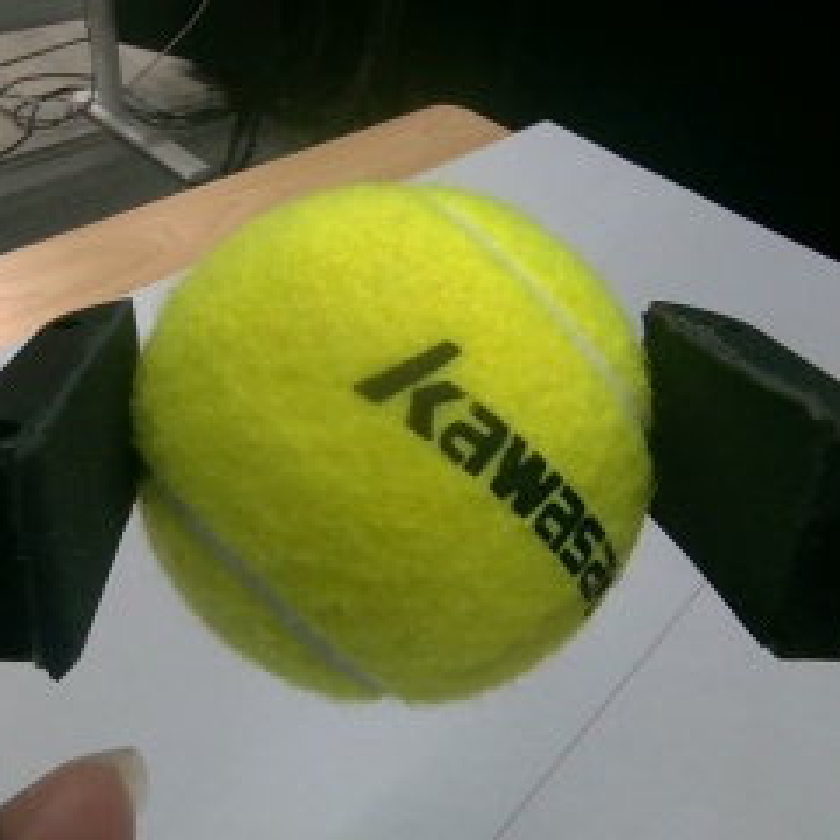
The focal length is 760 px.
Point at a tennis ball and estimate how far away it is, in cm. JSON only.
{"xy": [393, 379], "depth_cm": 6.7}
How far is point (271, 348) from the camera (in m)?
0.070
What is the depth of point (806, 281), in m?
0.496
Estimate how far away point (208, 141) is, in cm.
198.1
